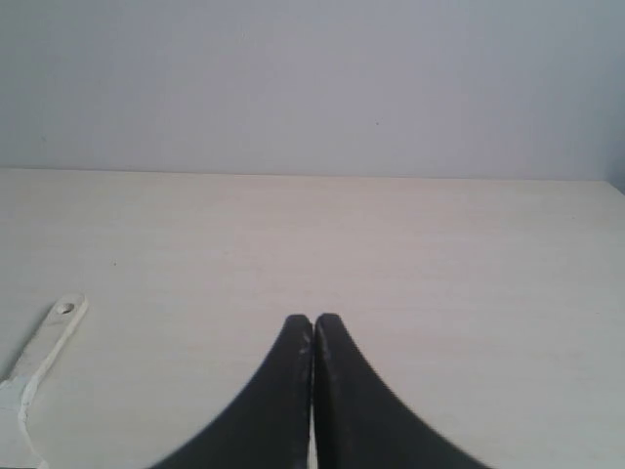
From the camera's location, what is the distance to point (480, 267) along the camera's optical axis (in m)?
0.497

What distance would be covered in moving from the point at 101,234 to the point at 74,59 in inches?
9.35

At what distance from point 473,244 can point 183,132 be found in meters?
0.399

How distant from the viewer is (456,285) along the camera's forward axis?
0.470m

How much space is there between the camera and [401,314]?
16.98 inches

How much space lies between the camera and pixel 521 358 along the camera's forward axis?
0.389 meters

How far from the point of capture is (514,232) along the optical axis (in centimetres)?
56.2

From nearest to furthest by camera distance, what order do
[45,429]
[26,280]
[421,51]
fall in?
[45,429] → [26,280] → [421,51]

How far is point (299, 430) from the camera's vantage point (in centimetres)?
7.1

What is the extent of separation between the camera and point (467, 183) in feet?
2.218

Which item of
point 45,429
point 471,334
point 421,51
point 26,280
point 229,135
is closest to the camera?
point 45,429

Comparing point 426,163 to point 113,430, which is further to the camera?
point 426,163

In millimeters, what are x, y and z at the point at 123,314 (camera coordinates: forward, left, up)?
(422, 163, -85)

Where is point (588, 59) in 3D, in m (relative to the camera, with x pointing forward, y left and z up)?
(0.593, -0.338, 0.191)

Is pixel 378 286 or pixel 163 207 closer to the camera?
pixel 378 286

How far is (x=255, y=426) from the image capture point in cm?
7.1

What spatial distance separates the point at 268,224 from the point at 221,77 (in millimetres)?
202

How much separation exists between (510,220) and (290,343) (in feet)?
1.793

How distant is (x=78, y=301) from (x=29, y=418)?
0.401 ft

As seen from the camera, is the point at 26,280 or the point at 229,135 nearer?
the point at 26,280

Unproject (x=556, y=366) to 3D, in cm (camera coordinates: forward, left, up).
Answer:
(38.3, -19.3, -11.9)

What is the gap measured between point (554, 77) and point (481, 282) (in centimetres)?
30.3

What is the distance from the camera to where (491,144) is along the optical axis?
0.653 meters
